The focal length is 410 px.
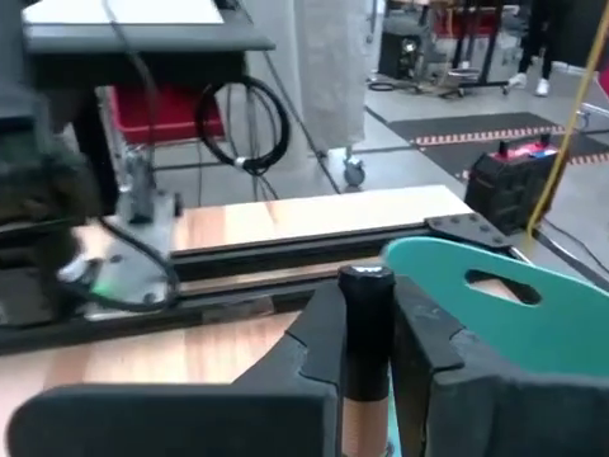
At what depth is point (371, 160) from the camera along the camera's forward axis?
2.629 meters

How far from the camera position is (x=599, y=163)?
2752 millimetres

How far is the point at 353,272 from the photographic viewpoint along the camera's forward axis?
0.322 feet

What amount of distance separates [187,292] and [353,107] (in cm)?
190.3

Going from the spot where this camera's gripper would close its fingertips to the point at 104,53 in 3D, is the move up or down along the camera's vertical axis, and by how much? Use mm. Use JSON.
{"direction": "up", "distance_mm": 255}

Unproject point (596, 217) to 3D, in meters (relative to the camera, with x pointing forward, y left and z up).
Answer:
(2.137, -1.556, 0.057)

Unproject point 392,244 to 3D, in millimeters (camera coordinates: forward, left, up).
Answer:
(265, -57, -10)

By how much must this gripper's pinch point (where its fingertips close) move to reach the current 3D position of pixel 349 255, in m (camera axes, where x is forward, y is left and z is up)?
(0.249, -0.027, -0.005)

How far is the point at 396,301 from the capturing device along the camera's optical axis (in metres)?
0.090

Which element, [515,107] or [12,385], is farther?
[515,107]

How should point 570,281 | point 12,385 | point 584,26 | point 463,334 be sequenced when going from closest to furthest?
point 463,334, point 570,281, point 12,385, point 584,26

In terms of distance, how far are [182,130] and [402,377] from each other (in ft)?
6.021

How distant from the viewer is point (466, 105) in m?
3.728

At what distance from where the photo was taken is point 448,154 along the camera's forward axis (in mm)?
2730

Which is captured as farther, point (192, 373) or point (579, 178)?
point (579, 178)

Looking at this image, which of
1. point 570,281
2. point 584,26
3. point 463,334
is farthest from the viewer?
point 584,26

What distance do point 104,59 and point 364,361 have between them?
60.7 centimetres

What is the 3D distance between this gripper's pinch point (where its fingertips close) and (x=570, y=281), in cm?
18.5

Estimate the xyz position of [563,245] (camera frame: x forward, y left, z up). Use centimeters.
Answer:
(191.6, -123.4, -8.2)

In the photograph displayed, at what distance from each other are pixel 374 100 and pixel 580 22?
6.742 feet

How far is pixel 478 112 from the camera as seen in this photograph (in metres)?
3.545

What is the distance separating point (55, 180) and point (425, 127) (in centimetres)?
324.8

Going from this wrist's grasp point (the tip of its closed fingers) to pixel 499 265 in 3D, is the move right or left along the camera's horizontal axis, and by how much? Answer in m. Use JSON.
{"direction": "right", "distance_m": 0.107}

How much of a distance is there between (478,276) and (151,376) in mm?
223

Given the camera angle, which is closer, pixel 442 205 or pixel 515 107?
pixel 442 205

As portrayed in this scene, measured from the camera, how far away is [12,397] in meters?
0.254

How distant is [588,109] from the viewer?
3.225 m
